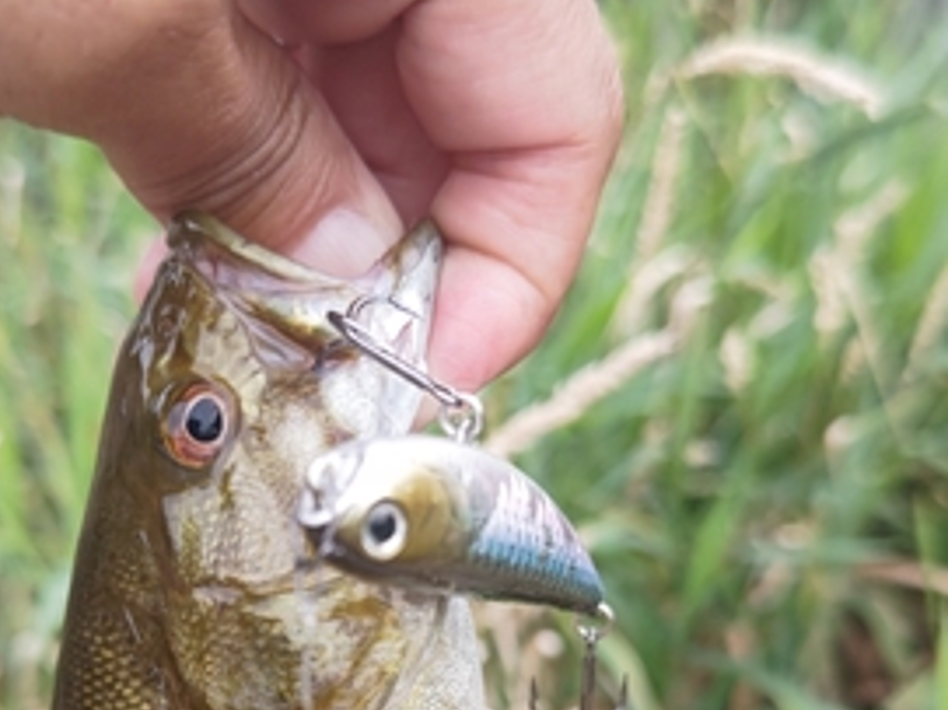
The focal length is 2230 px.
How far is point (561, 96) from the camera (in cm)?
35.6
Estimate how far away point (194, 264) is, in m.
0.322
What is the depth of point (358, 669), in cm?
32.0
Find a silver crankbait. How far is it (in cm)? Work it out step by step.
Position in the image: (453, 522)
Opposite edges: (327, 320), (627, 690)
Apparent span = √((627 − 327)² + (690 − 320)²) = 476 px
Physical span ≈ 5.8 cm
Distance from the camera = focal length × physical span / apparent span = 2230 × 5.8 / 476 = 27.2 cm
